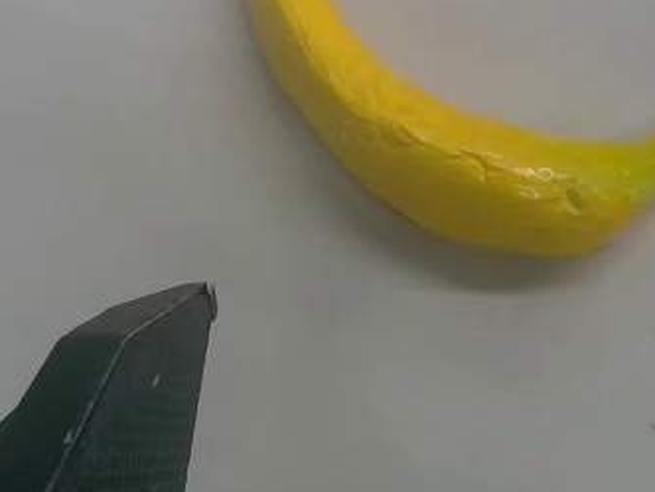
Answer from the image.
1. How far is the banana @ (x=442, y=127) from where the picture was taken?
The banana @ (x=442, y=127) sits about 18.0 cm away.
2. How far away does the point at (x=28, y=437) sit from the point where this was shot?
It's roughly 6.3 cm from the lens.
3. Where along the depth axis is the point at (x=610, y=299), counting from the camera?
17.3 cm from the camera.
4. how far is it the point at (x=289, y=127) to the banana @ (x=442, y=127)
Looks like 5.1 cm.
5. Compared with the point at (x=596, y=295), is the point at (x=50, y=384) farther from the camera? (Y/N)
N.
